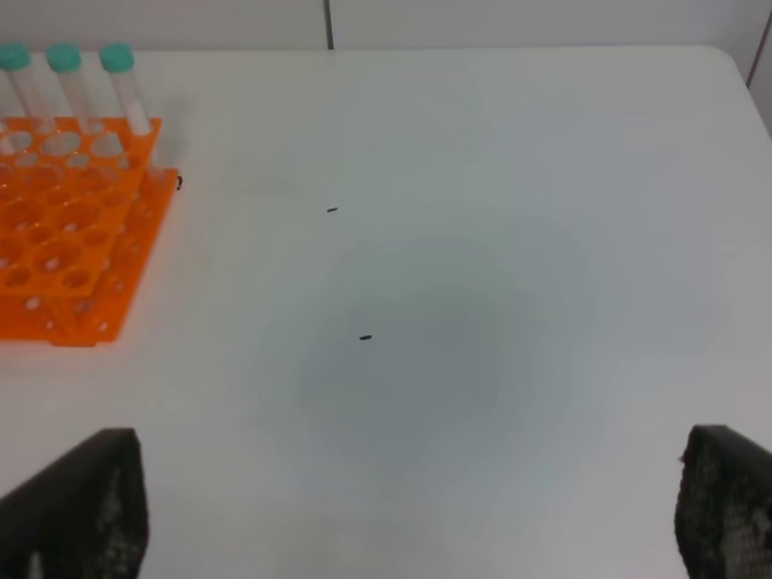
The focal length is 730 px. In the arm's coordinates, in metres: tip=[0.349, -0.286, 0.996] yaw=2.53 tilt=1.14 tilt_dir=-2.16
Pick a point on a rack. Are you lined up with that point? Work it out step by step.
Rack: at (59, 249)
Where the gripper would land, going straight down: below the image
Offset right in the image ≈ -0.207 m
Offset up in the image ≈ 0.280 m
Image right, in the arm's axes = (cos(yaw), sin(yaw)) = (cos(2.53), sin(2.53)) = (-0.819, 0.574)
Image up, in the arm's axes = (-sin(yaw), cos(yaw)) = (-0.574, -0.819)
Move = offset right × image right + offset up × image up = -0.207 × (-0.819, 0.574) + 0.280 × (-0.574, -0.819) = (0.009, -0.348) m
Goal = tip + move = (0.349, -0.286) + (0.009, -0.348) = (0.358, -0.634) m
Length of the move = √(0.009² + (-0.348)²) = 0.348 m
Lined up (within 0.02 m)? 0.348 ≥ 0.02, so no
